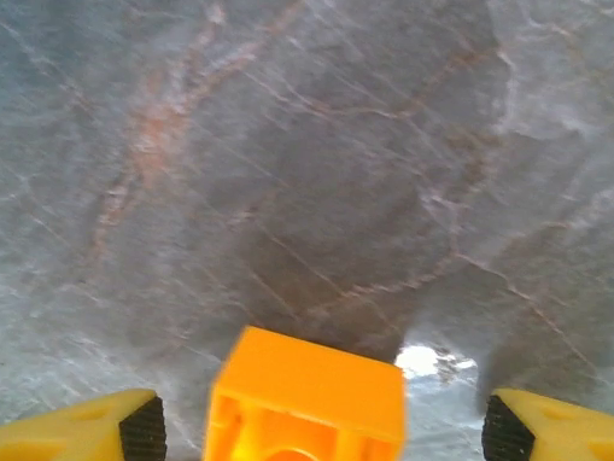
* **distance from the orange brick at (305, 418) to the spot at pixel (221, 185):** 4.4 cm
* **estimated depth of the spot at pixel (595, 278):** 8.2 cm
* **the spot at pixel (124, 132) ↔ the spot at pixel (567, 231) distance:** 8.2 cm
* **estimated depth of the spot at pixel (246, 109):** 8.4 cm
* **lens-to-orange brick at (305, 418) distance:** 7.2 cm
